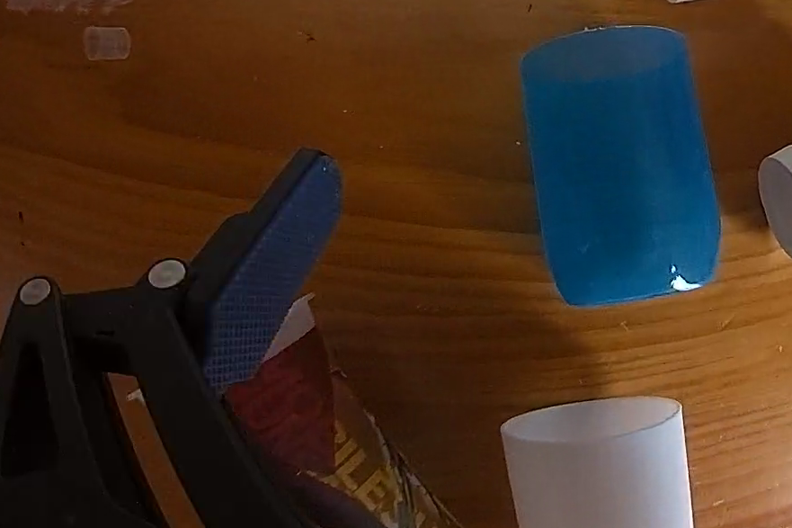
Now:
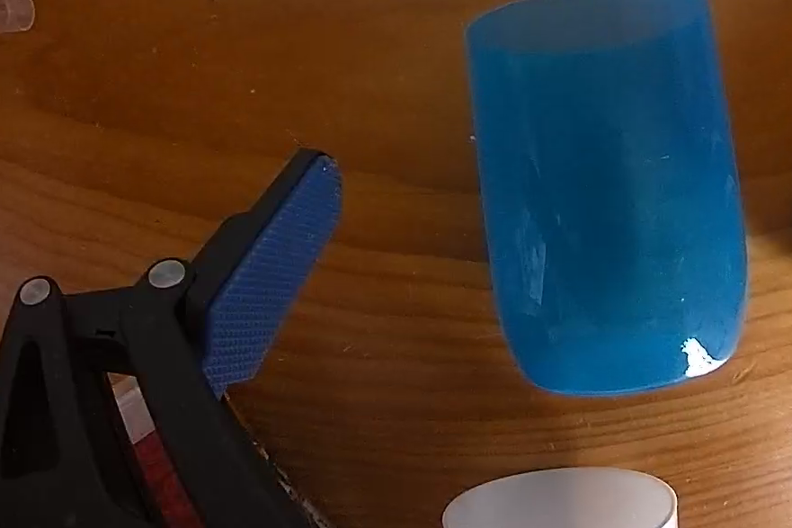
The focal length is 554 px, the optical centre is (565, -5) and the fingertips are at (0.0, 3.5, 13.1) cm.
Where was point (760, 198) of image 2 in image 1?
[729, 187]
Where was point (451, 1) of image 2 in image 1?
[500, 44]
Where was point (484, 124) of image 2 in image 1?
[535, 132]
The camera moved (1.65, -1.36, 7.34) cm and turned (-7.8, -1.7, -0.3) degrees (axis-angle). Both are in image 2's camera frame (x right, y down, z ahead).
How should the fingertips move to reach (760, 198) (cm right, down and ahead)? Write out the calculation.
In image 1: (729, 187)
Lens distortion: noticeable, but triangulation still works here
Without the rotation = (729, 187) rotated by (7.8, 1.7, 0.3) degrees = (740, 108)
Shift in y = 108 - 198 = -90 px
Pixels from centre = 108 - (-5) = 113 px
Depth = (focal length · move down - pixels from centre · move ahead) / shift = (554 · (-1.36) - 113 · 7.34) / (-90) = (-753.44 - 829.42) / (-90) = -1582.86 / (-90) = 17.6 cm
Right of the camera ≈ 6.8 cm
Down from the camera ≈ 7.1 cm
From the fingertips = (right, down, depth) - fingertips = (6.8, 7.1, 17.6) - (0.0, 3.5, 13.1) = (6.8, 3.6, 4.5) cm
Is that point where the fingertips would close? no
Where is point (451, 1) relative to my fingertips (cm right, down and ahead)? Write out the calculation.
In image 1: (500, 44)
Lens distortion: small
Without the rotation = (500, 44) rotated by (7.8, 1.7, 0.3) degrees = (517, -32)
Shift in x = 517 - 451 = 66 px
Pixels from centre = 517 - 565 = -48 px
Depth = (focal length · move right - pixels from centre · move ahead) / shift = (554 · 1.65 - (-48) · 7.34) / 66 = (914.1 - (-352.32)) / 66 = 1266.42 / 66 = 19.2 cm
Right of the camera = (x - centre x) · depth / focal length = (451 - 565) · 19.2 / 554 = -4.0 cm
Down from the camera = (y - centre y) · depth / focal length = (1 - (-5)) · 19.2 / 554 = 0.2 cm
From the fingertips = (right, down, depth) - fingertips = (-4.0, 0.2, 19.2) - (0.0, 3.5, 13.1) = (-4.0, -3.3, 6.1) cm
Is that point where the fingertips would close? no
